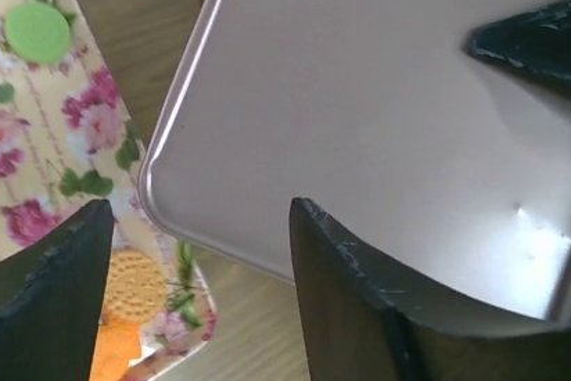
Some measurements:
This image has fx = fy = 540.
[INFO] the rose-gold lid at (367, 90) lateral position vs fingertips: right: 7.5cm
